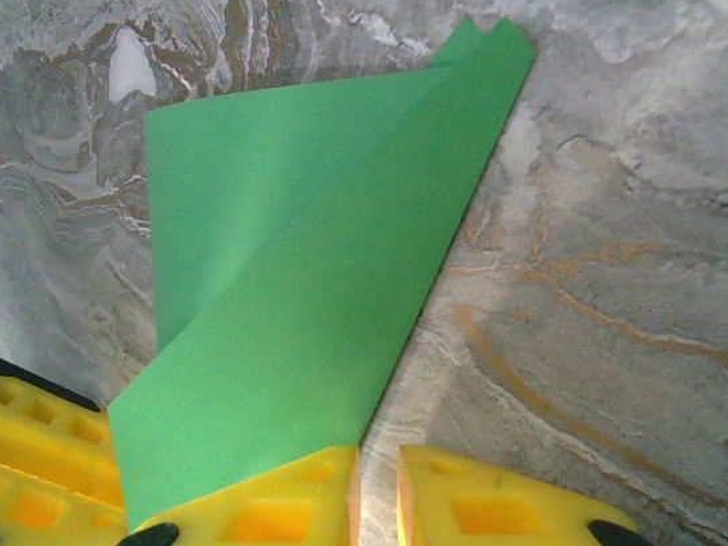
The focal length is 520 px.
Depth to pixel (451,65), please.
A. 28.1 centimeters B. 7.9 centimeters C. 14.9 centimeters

B

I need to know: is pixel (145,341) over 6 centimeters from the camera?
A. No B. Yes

B

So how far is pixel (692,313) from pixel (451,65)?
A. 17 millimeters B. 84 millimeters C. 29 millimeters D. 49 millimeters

D

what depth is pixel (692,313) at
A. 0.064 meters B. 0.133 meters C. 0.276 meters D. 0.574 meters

A

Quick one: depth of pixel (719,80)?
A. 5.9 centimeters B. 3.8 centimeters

A

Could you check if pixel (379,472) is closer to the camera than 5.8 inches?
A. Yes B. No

A

